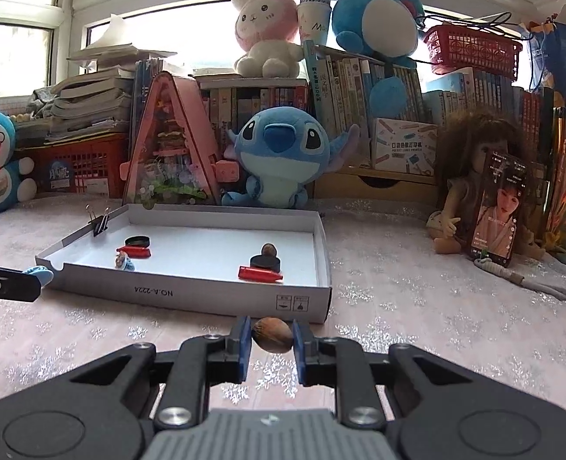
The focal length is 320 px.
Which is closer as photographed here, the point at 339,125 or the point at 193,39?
the point at 339,125

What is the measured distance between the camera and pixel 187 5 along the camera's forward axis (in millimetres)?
708

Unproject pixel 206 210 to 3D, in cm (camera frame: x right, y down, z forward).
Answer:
(-11.5, -3.0, 48.2)

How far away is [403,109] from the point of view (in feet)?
1.83

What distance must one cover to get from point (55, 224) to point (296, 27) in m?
0.62

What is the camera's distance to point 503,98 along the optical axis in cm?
52.0

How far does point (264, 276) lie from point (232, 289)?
2.84 inches

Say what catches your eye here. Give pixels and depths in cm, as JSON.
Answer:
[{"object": "black binder clip", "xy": [99, 224], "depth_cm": 39.6}, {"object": "phone", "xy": [493, 211], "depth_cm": 41.0}, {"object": "red crate", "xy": [75, 170], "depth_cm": 61.3}, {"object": "pink triangular toy house", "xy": [168, 141], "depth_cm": 50.6}, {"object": "brown nut", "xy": [273, 334], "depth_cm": 12.0}]

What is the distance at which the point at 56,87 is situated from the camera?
21.10 inches

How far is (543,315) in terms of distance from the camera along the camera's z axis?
0.27 m

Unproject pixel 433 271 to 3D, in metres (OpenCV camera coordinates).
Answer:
(0.190, 0.051, 0.377)

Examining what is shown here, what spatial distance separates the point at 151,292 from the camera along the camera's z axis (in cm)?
26.7

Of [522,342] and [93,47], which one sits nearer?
[522,342]

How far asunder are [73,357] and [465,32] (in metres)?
0.80

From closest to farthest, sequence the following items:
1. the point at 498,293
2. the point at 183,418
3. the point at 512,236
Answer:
the point at 183,418 → the point at 498,293 → the point at 512,236

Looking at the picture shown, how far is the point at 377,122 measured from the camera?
555mm

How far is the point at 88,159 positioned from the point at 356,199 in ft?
1.84

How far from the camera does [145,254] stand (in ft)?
1.20
